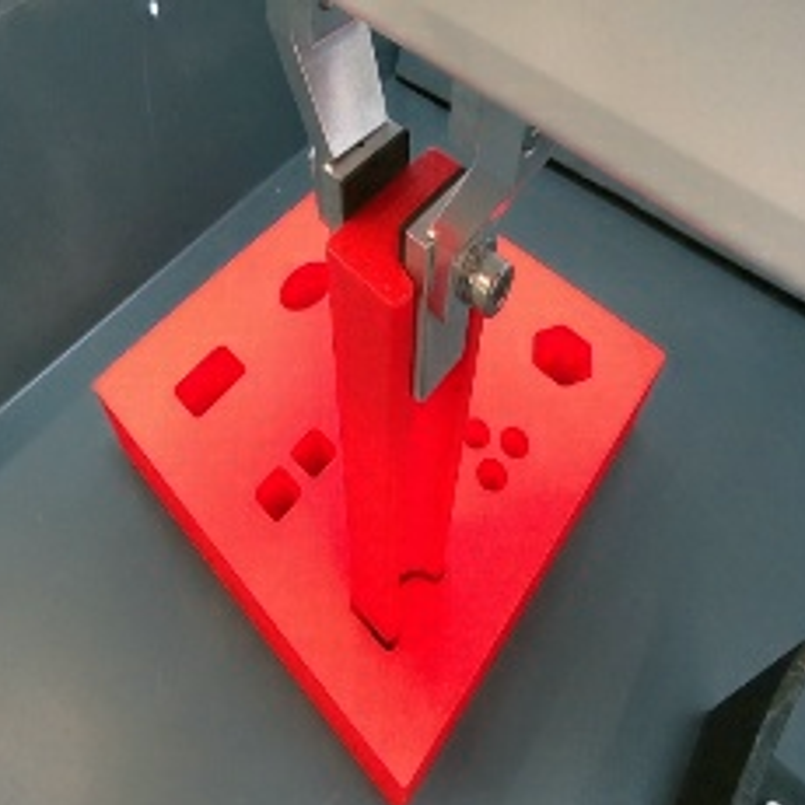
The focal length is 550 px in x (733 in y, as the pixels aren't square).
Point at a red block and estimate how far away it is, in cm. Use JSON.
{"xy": [225, 407], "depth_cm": 28.8}
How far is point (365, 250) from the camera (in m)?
0.12
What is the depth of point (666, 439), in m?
0.34
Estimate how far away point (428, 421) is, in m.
0.16
